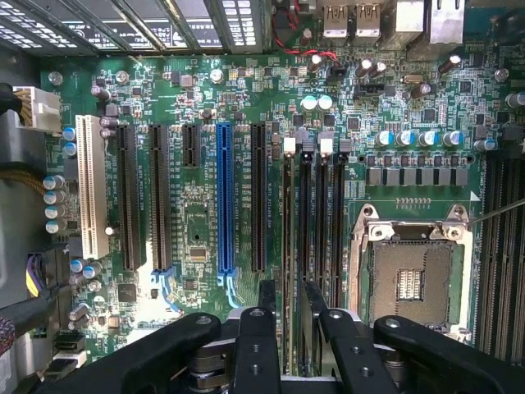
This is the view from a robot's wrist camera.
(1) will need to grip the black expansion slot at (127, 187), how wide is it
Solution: ~0.5 in
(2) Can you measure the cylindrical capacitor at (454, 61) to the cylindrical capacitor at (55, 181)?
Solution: ~9.5 in
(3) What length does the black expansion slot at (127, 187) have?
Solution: ~3.4 in
